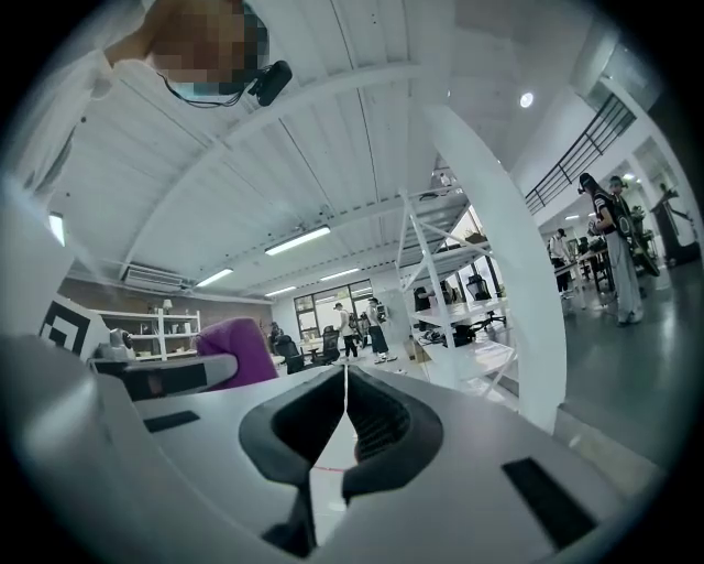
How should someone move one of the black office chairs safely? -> Hold it by the backrest and roll it slowly, keeping clear of people and table legs.
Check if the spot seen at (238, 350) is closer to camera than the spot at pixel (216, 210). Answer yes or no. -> Yes.
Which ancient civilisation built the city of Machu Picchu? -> The Inca civilisation built Machu Picchu in the 15th century.
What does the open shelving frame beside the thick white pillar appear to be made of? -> It appears to be made of white-painted metal.
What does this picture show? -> It is a fisheye view past a gripper's dark jaws into a bright, white-ceilinged workspace with shelves, office chairs, a purple object and several people standing around.
